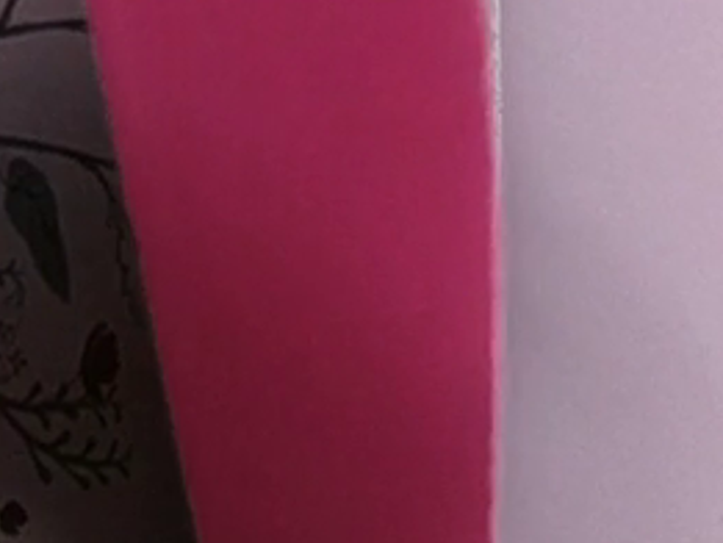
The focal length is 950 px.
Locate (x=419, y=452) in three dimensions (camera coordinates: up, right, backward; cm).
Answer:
(-1.3, 0.4, -6.7)

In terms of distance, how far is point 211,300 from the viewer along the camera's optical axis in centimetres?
6.4

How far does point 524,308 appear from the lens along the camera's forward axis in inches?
27.84

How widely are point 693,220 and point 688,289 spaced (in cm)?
5.0

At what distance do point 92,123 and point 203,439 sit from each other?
82mm

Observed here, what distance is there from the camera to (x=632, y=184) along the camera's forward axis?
2.249ft

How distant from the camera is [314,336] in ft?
0.211

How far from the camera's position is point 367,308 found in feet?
0.207

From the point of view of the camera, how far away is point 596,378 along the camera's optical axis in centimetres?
69.5

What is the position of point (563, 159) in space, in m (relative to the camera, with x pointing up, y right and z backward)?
(0.084, 0.152, -0.698)

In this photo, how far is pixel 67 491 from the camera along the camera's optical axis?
0.434ft

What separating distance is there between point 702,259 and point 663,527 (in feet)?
0.664

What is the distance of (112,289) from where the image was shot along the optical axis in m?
0.145

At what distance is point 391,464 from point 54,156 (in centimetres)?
8.0

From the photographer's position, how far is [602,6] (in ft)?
2.251

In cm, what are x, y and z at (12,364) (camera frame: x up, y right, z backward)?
(-1.2, -4.6, -11.8)

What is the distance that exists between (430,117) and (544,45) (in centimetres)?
67.4

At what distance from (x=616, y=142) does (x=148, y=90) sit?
2.189 ft
